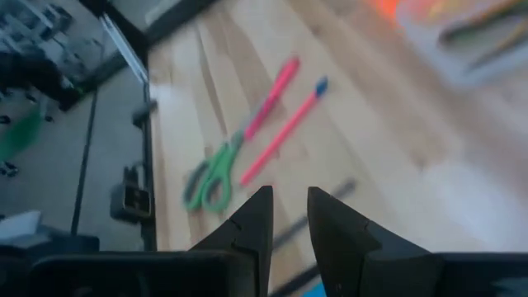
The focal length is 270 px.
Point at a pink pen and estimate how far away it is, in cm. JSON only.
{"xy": [290, 68], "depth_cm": 38.8}
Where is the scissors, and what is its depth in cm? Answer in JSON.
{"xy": [209, 177], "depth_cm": 35.7}
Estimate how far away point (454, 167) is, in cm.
24.2
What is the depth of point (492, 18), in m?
0.28
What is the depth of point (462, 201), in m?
0.23
